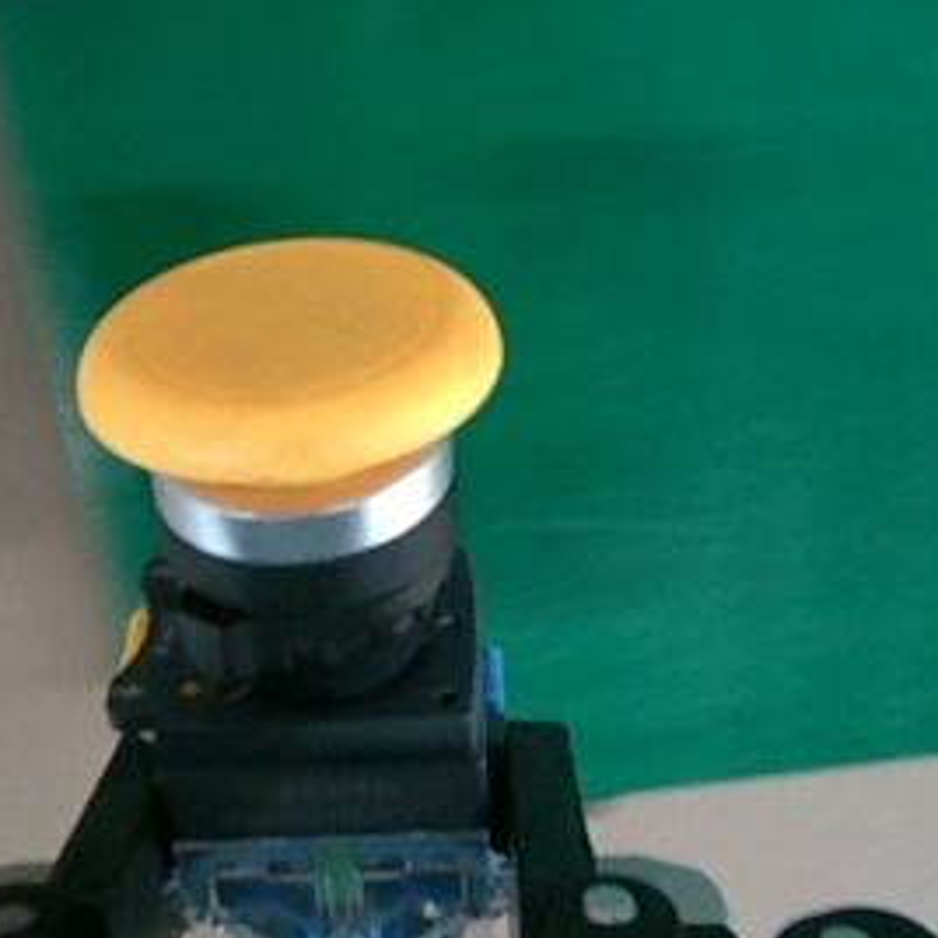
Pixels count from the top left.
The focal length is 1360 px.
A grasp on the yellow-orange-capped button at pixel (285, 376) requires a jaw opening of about 39 millimeters.
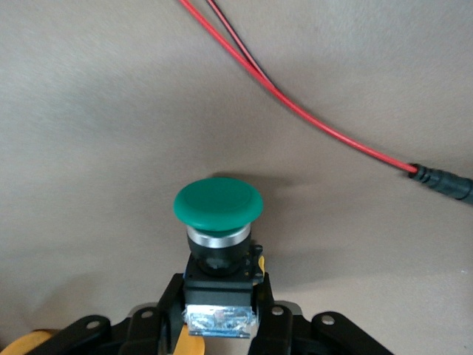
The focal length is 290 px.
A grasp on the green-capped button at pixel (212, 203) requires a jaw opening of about 39 millimeters.
